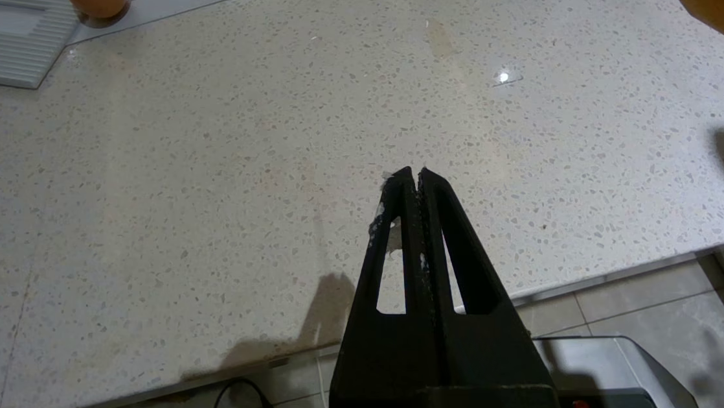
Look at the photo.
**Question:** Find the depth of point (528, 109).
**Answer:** 30.2 centimetres.

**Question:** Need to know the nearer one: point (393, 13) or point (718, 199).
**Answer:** Point (718, 199).

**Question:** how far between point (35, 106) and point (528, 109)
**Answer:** 37.4 centimetres.

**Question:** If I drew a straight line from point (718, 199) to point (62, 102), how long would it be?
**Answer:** 47.6 centimetres.

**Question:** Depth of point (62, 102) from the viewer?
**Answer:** 32.9 centimetres.

